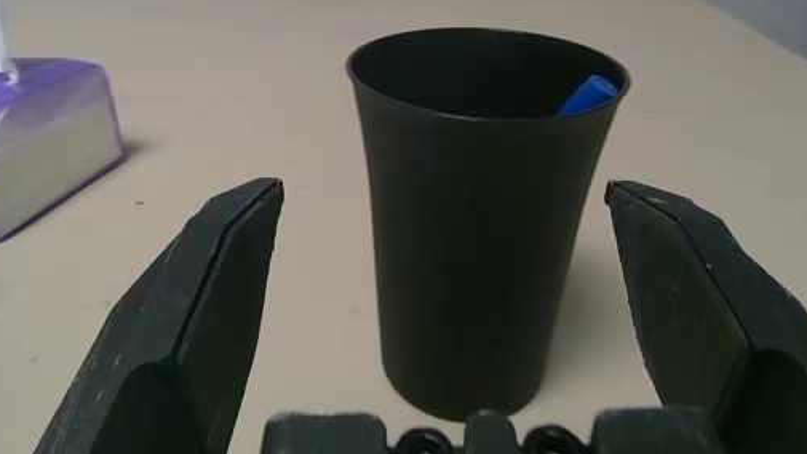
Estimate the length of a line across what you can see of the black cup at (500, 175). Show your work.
Physical span ≈ 13.4 cm
Edges: (483, 29), (527, 403)
Apparent span = sqrt((527 - 483)^2 + (403 - 29)^2) = 377 px
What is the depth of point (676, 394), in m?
0.093
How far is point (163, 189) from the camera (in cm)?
35.5
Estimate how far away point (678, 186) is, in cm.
36.9
